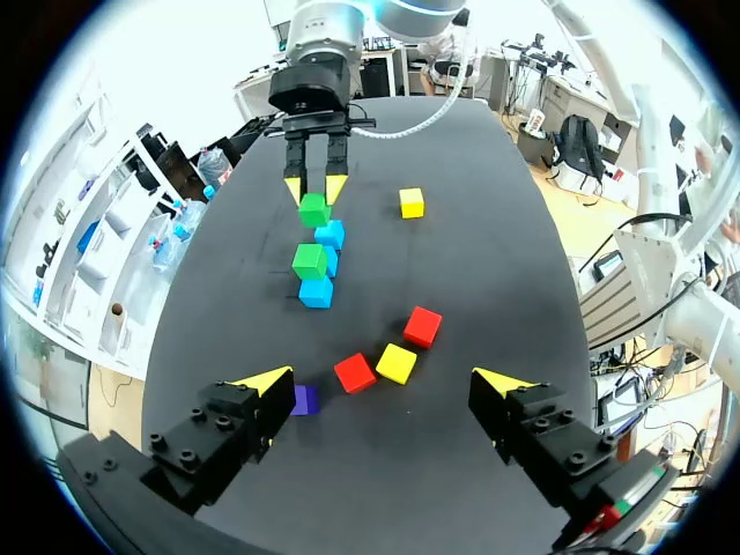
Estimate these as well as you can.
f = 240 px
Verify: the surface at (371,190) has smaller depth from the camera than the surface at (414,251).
no
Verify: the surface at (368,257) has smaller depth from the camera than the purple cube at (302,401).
no
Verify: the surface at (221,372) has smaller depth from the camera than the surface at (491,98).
yes
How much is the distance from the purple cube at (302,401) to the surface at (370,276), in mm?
168 mm
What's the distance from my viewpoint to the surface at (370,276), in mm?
303 mm
